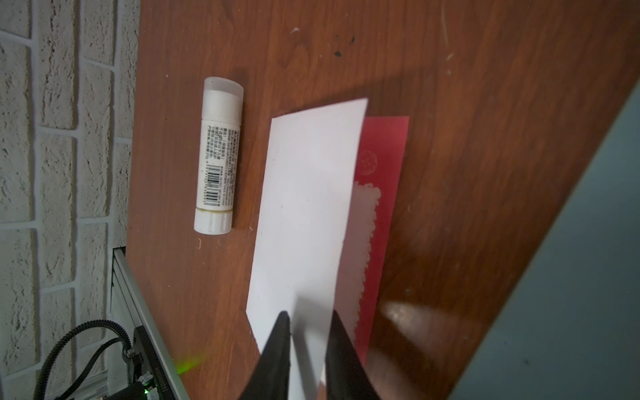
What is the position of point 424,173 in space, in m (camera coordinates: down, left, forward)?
(-0.008, -0.044, 0.084)

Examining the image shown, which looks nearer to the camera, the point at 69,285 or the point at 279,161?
the point at 279,161

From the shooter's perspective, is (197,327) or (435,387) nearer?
(435,387)

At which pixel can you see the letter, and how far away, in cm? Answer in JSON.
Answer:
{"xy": [304, 207], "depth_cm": 10.2}

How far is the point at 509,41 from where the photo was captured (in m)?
0.069

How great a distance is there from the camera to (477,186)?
0.074m

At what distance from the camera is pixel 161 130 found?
0.278 meters

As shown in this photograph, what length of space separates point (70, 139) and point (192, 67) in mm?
327

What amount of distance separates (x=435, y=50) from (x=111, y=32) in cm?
52.5

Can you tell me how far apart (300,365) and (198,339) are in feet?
0.572

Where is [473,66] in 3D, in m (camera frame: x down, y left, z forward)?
(-0.040, -0.056, 0.074)

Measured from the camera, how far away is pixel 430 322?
8.3cm

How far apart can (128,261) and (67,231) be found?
129 mm

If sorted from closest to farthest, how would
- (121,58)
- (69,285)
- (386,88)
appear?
(386,88)
(121,58)
(69,285)

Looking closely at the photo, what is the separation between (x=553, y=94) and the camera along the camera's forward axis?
0.063m

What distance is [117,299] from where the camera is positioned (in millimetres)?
439

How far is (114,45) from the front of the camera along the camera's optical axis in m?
0.387

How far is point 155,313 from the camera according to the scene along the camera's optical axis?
0.298 m
